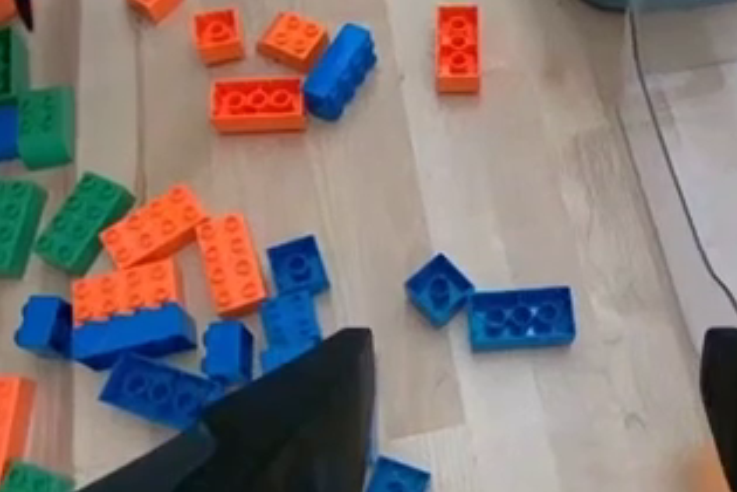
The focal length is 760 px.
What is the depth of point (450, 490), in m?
0.44
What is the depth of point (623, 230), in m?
0.51
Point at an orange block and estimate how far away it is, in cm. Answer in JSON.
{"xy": [3, 394], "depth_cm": 44.4}
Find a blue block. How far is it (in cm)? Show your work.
Position in the image: (518, 317)
Edges: (471, 322), (574, 315)
Size in pixels = sqrt((574 - 471)^2 + (322 - 315)^2) = 103 px
True size ≈ 6.4 cm
Depth = focal length * true size / size in pixels = 760 * 6.4 / 103 = 47.2 cm
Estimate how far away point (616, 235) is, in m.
0.51
